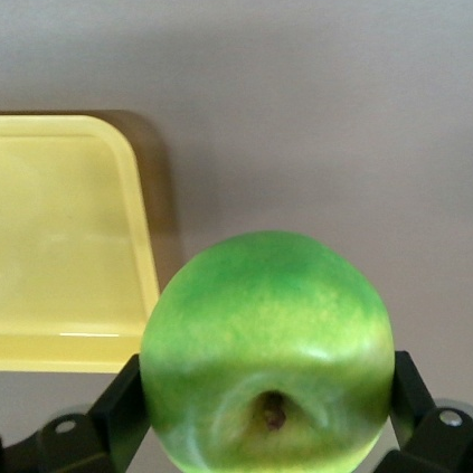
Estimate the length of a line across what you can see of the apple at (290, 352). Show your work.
Physical size ≈ 7.6 cm
Edge pixels: (140, 352), (393, 352)
Size in the image = 393 - 140 = 253 px
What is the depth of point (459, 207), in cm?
37.6
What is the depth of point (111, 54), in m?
0.329
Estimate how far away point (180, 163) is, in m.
0.366
